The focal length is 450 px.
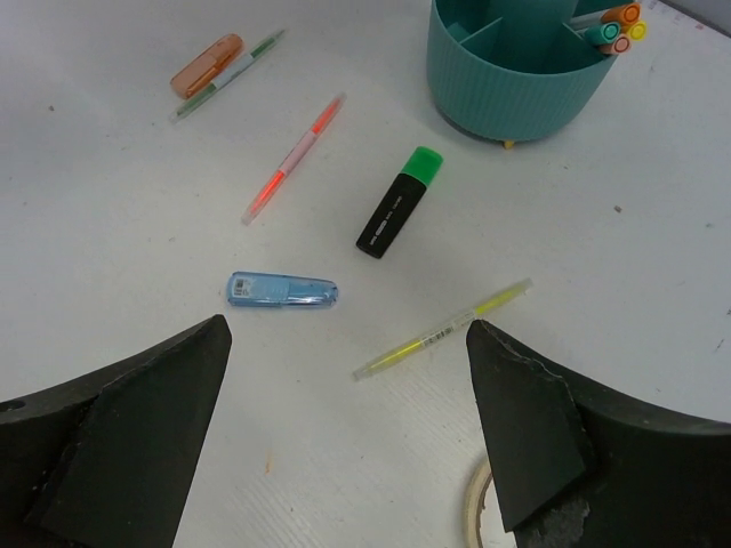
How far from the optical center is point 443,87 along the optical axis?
1.193 ft

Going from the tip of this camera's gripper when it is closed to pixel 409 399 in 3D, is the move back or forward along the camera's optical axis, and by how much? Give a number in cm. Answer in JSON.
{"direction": "forward", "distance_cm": 17.6}

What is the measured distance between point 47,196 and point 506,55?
1.347ft

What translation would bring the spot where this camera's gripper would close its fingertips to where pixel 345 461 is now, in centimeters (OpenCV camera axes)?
(-0.8, 11.0, 16.2)

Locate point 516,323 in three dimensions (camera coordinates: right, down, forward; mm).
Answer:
(116, 33, 342)

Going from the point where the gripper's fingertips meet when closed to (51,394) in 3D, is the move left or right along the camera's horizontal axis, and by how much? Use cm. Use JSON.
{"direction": "left", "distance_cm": 5.3}

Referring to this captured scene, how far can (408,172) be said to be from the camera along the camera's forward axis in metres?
0.374

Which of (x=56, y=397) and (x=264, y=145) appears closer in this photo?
(x=56, y=397)

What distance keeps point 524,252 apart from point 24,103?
19.39 inches

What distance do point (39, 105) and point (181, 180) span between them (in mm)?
179

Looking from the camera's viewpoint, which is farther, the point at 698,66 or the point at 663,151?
the point at 698,66

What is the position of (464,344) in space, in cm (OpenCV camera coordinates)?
(7.4, 4.8, 33.8)

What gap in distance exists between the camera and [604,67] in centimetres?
31.8

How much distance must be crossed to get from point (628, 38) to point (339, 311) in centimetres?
27.2

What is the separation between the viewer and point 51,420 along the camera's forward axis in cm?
6.8

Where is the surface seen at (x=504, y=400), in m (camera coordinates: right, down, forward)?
(0.035, 0.030, 0.113)

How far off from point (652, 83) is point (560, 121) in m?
0.138

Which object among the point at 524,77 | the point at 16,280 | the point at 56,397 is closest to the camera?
the point at 56,397

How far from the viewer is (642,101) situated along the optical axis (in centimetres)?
41.1

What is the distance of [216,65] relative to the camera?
1.406 feet

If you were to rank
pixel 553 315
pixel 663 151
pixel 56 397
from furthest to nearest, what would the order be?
pixel 663 151 → pixel 553 315 → pixel 56 397

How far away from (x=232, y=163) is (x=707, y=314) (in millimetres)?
409

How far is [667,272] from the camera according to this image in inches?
13.89

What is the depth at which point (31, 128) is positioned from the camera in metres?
0.422

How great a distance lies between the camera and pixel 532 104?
332 millimetres

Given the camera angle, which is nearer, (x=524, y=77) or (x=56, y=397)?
(x=56, y=397)

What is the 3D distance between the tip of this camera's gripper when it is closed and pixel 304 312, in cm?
20.5
